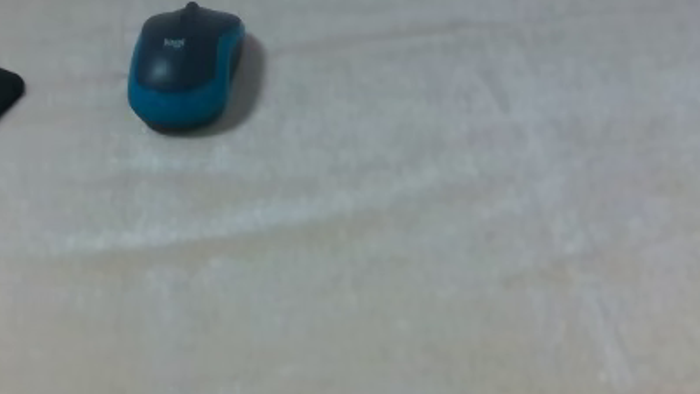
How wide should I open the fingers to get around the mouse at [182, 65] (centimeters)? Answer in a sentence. The physical width of the mouse at [182, 65] comes out to 5.3 cm.
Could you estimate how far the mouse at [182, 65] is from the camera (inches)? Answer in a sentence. The mouse at [182, 65] lies at roughly 21.5 in from the camera.
